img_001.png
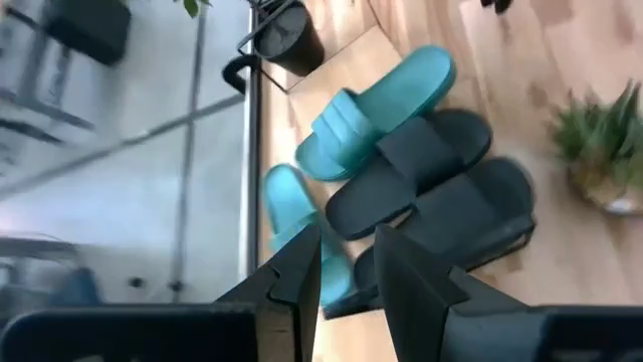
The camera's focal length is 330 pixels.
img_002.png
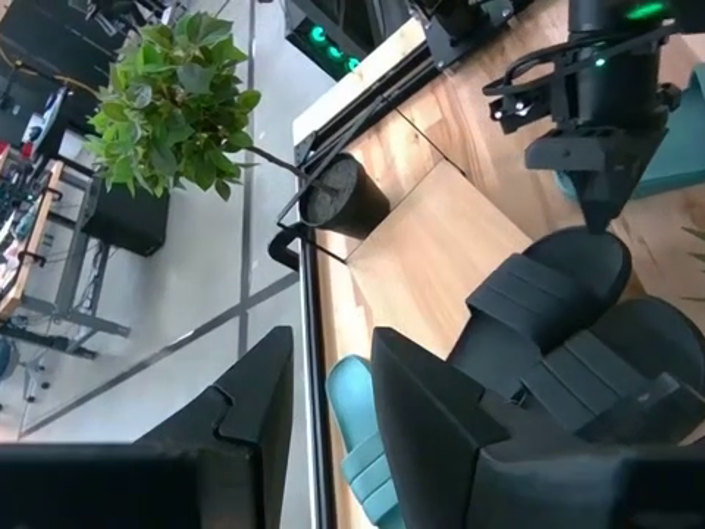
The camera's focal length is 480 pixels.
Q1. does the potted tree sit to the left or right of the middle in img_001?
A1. Right.

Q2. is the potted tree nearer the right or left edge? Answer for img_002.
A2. Left.

